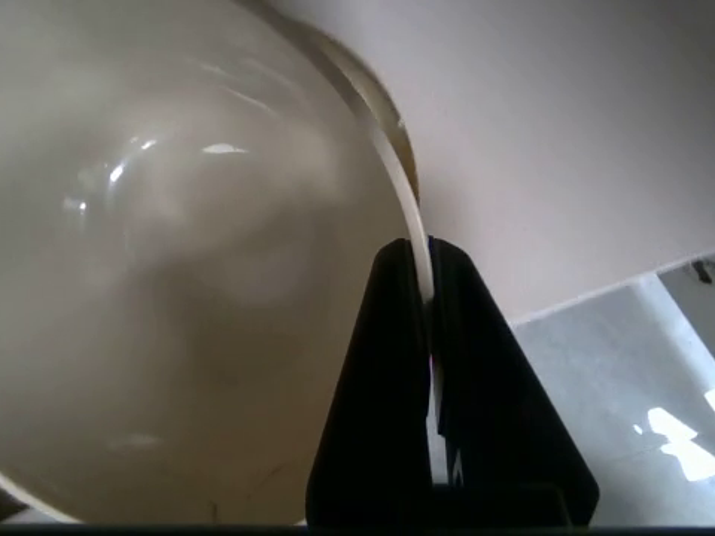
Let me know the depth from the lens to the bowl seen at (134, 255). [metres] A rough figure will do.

About 0.18 metres

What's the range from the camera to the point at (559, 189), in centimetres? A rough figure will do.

About 18 centimetres

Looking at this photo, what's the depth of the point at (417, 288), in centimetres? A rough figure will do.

About 10 centimetres

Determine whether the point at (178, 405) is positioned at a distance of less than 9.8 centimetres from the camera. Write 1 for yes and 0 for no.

0

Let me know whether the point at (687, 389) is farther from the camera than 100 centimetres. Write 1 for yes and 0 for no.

0

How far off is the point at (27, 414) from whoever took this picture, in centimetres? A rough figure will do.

About 16 centimetres

